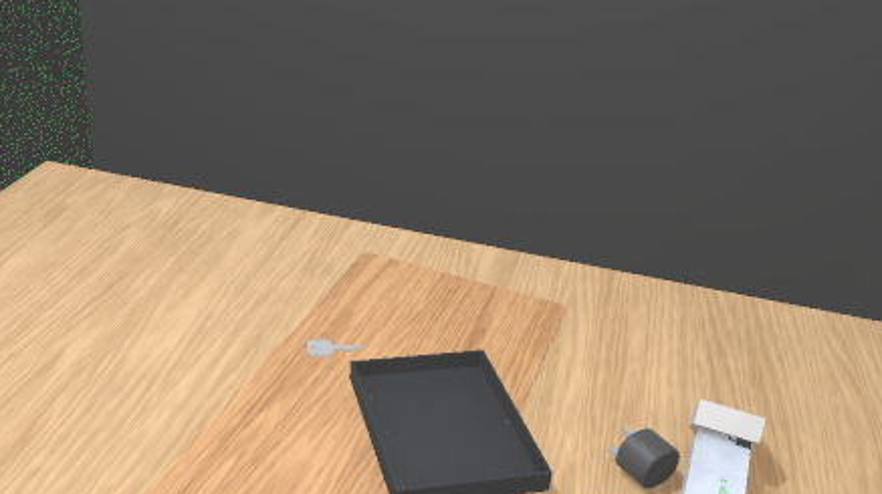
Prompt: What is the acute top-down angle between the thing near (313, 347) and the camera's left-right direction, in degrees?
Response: 11

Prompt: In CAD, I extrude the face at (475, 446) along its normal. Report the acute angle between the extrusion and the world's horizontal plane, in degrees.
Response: 90

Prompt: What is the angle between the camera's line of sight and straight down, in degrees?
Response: 61

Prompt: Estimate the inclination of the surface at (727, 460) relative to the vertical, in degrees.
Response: 90

